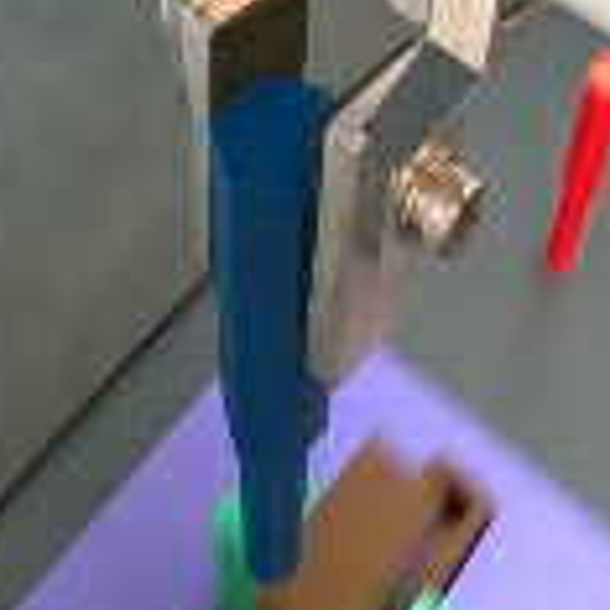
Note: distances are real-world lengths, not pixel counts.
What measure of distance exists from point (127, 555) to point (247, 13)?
0.238m

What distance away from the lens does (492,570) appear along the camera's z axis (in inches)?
13.39

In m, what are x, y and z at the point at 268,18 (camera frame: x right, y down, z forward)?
(-0.007, -0.037, 0.146)

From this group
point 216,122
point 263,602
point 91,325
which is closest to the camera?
point 216,122

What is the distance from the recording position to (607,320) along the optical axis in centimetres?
49.0

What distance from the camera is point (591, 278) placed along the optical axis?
0.508 m

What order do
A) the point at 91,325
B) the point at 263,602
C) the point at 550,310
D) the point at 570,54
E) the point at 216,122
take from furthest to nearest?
the point at 570,54 → the point at 550,310 → the point at 91,325 → the point at 263,602 → the point at 216,122

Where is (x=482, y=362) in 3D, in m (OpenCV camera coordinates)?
(0.099, 0.025, 0.471)

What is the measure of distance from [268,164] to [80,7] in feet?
1.159

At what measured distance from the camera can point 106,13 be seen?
46.2cm

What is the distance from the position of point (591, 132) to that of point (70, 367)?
0.954 feet

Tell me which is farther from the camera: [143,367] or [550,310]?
[550,310]

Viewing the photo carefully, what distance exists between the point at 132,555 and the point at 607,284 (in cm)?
31.7

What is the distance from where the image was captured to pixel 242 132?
5.50 inches

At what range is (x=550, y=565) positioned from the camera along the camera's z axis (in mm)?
342

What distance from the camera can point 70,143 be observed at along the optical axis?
1.453ft

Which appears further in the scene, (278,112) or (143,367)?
(143,367)

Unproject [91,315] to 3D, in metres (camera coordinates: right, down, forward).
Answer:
(-0.117, 0.004, 0.443)

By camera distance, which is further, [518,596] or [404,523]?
[518,596]

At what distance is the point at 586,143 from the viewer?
0.454m

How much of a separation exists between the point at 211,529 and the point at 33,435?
127mm

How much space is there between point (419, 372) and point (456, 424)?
88mm

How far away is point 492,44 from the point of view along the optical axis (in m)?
0.110
